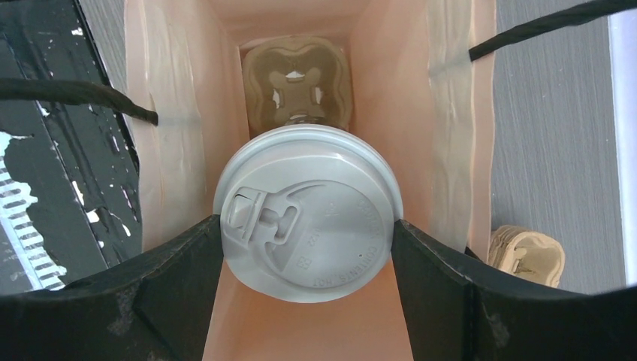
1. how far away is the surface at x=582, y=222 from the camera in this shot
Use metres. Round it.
Around 0.55 m.
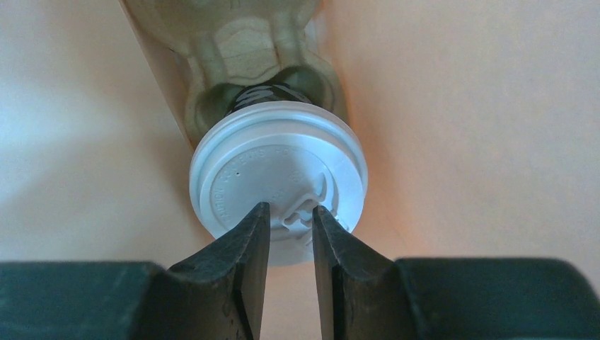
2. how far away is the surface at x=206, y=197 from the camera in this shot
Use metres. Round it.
Around 0.17 m.
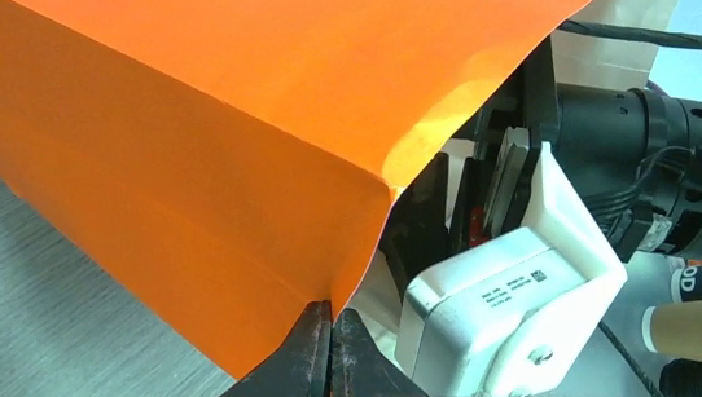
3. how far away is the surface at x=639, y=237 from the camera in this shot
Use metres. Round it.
Around 0.19 m.
